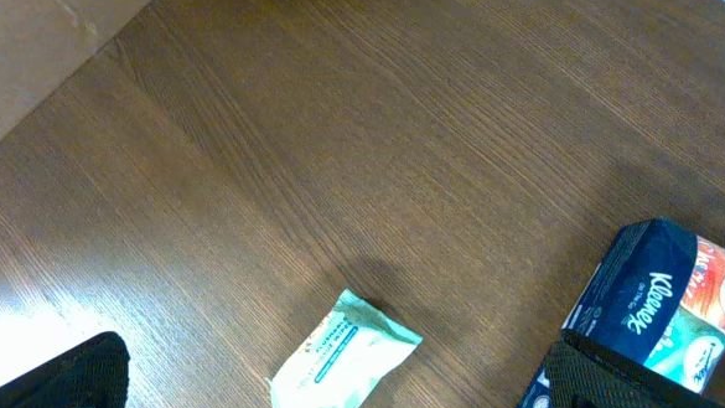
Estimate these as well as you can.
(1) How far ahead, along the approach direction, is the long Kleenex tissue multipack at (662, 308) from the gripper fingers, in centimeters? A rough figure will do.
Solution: 13 centimetres
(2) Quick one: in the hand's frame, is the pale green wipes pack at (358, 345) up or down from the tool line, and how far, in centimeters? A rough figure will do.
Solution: down: 14 centimetres
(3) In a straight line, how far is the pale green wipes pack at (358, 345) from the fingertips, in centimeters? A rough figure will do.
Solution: 20 centimetres
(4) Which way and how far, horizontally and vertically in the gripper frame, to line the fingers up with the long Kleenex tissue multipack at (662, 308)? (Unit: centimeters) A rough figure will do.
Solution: right: 20 centimetres, down: 10 centimetres
